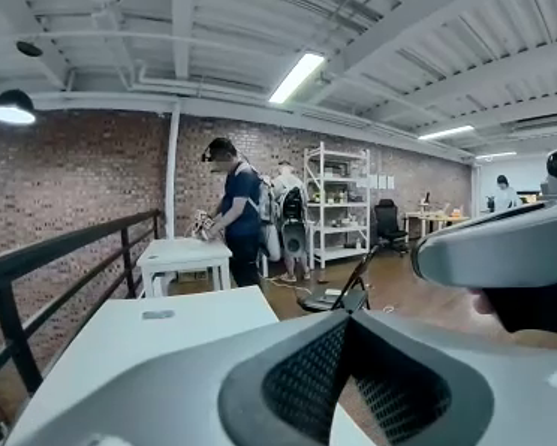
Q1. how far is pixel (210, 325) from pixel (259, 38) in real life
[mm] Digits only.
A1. 2910

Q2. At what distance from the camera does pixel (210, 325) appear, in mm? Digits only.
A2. 696

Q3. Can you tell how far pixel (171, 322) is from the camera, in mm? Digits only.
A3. 709

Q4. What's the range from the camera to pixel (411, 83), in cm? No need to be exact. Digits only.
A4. 266

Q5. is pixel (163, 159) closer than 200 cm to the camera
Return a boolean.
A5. false

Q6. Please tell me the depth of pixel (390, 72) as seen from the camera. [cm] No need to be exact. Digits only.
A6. 253

